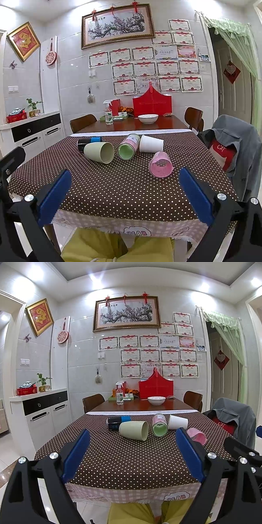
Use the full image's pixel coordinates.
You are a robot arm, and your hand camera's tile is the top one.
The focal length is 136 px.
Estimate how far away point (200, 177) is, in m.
0.335
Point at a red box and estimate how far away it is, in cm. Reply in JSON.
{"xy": [152, 103], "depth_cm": 139.7}
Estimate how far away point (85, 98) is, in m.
1.725
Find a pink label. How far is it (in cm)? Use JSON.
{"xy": [133, 140], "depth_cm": 53.4}
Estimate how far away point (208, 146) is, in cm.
81.7
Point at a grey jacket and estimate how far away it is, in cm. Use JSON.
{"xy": [234, 144], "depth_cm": 50.4}
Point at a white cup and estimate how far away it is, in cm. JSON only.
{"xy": [151, 144], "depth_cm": 51.5}
